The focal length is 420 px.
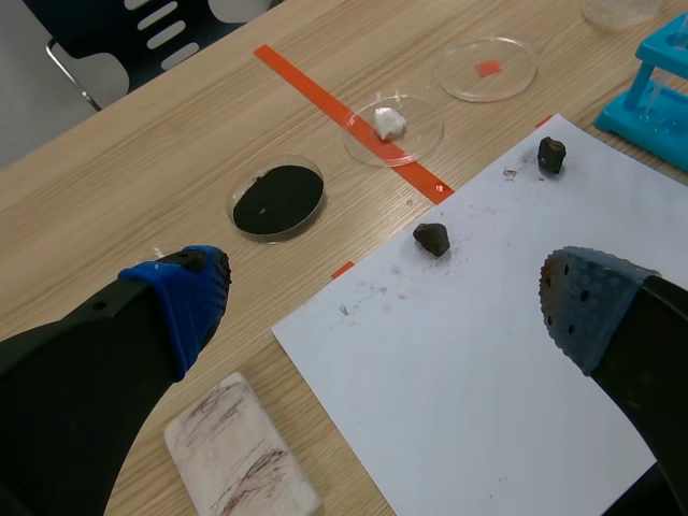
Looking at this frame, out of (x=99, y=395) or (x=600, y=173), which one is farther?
(x=600, y=173)

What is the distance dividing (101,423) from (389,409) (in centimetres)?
21.4

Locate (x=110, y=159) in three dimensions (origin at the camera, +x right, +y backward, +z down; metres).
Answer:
(-0.258, -0.455, -0.115)

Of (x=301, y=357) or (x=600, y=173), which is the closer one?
(x=301, y=357)

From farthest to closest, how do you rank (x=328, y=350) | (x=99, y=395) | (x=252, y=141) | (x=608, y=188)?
(x=252, y=141), (x=608, y=188), (x=328, y=350), (x=99, y=395)

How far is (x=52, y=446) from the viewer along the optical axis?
6.4 cm

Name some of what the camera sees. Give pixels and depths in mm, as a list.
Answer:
- white paper sheet [484, 355]: 271 mm
- white streak tile [241, 458]: 254 mm

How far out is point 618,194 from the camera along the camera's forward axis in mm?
310

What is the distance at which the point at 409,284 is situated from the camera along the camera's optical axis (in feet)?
1.009

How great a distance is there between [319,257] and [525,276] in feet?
0.499

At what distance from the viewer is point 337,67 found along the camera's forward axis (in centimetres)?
45.8

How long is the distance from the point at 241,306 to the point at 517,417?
207 mm

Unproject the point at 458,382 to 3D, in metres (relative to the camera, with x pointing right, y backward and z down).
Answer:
(0.070, -0.266, 0.073)

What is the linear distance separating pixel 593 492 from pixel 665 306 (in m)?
0.201

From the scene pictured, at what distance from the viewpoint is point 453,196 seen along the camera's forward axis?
339 millimetres

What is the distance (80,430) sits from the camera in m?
0.069

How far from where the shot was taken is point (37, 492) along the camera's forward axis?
0.062 meters

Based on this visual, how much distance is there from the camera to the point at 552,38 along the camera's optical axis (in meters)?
0.412
